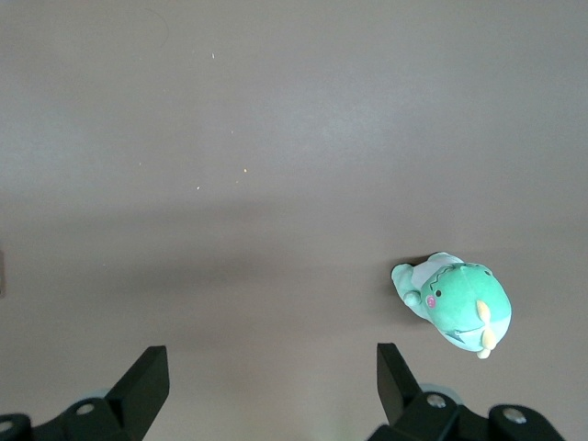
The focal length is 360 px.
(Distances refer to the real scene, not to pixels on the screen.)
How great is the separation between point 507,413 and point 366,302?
53.0cm

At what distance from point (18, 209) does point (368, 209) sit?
1.873 feet

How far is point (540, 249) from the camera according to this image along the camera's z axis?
0.605 m

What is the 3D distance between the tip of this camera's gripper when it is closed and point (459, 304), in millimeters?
344

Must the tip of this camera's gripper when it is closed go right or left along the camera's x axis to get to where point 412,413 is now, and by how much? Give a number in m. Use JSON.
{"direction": "right", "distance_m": 0.044}

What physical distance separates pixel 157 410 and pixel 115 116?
1.725 ft

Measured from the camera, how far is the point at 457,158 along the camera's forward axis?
575 millimetres

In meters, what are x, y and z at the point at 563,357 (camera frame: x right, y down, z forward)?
(0.487, 0.248, 0.642)

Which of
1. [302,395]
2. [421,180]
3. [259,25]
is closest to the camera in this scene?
[259,25]

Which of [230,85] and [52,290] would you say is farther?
[52,290]

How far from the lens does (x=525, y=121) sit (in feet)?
1.858

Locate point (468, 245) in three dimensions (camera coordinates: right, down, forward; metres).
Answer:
(0.292, 0.040, 0.601)

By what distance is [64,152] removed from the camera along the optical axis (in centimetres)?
55.8

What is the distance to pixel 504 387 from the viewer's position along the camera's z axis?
2.131 feet

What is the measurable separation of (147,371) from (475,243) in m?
0.591

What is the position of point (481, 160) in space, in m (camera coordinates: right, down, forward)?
(0.303, -0.101, 0.576)

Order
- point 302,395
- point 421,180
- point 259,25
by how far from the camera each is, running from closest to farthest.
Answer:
point 259,25
point 421,180
point 302,395

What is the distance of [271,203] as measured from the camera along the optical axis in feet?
1.911

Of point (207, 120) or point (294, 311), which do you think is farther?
point (294, 311)

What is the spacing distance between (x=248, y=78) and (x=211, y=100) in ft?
0.217

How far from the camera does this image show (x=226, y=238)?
590mm

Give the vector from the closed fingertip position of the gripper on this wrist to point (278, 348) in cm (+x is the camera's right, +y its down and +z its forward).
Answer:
(-2.0, 16.4, 46.2)

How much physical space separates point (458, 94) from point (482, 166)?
0.123 m

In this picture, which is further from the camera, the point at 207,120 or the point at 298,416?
the point at 298,416

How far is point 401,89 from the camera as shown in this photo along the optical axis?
55.4 cm

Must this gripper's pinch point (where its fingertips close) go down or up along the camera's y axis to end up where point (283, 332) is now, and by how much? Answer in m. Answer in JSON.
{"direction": "down", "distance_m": 0.133}

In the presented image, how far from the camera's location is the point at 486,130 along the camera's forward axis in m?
0.568
